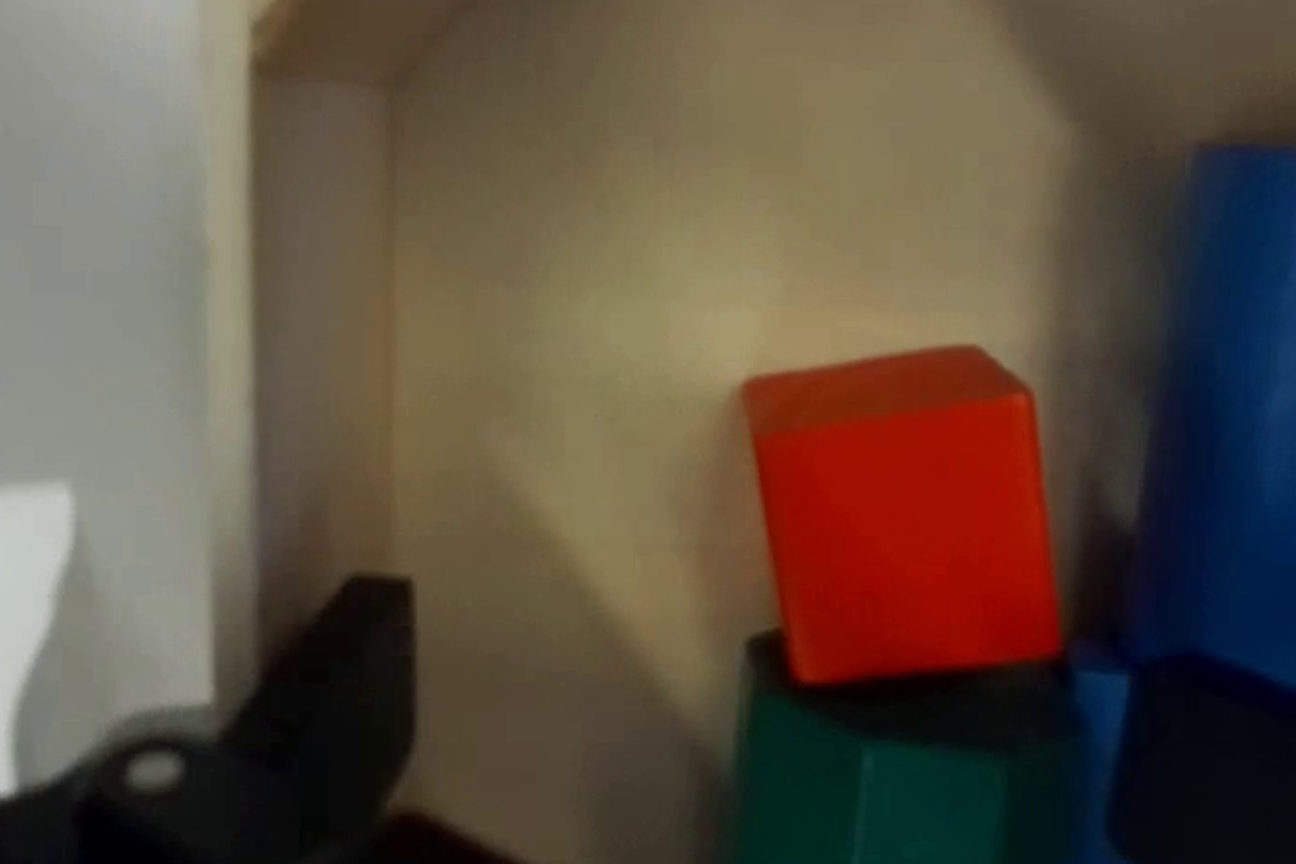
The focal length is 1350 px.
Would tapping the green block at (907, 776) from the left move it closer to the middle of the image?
No.

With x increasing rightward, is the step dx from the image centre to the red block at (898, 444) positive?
Yes.

